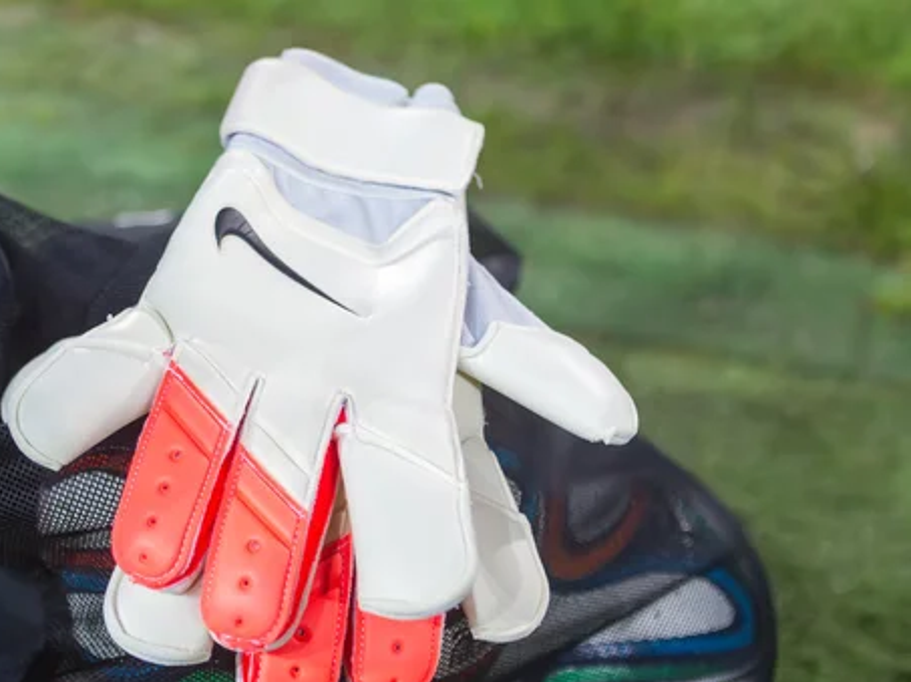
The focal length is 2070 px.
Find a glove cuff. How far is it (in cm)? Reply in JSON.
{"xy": [352, 129], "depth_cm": 81.9}
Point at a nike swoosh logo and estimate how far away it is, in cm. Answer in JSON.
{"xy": [258, 244], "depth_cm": 78.5}
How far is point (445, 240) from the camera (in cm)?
78.4
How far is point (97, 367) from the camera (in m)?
0.771
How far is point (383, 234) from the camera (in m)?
0.798
